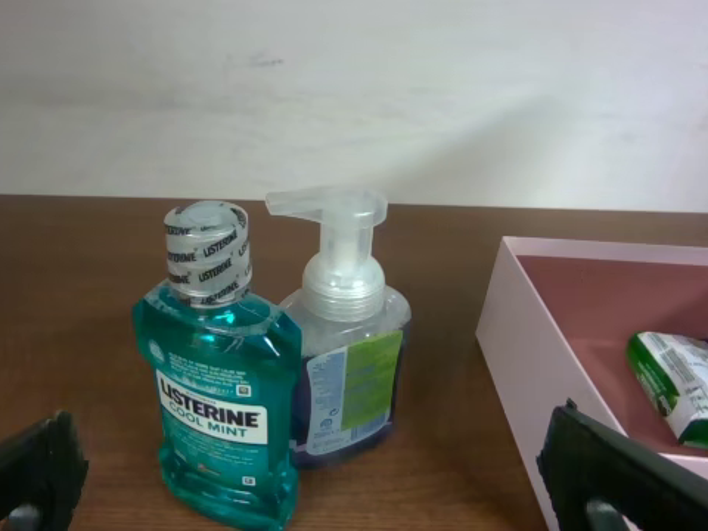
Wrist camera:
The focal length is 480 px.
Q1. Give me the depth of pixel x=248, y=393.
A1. 0.192 m.

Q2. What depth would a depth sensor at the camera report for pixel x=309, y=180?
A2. 0.610 m.

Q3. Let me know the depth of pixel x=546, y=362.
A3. 0.277 m.

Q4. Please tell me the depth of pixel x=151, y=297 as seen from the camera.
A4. 0.199 m.

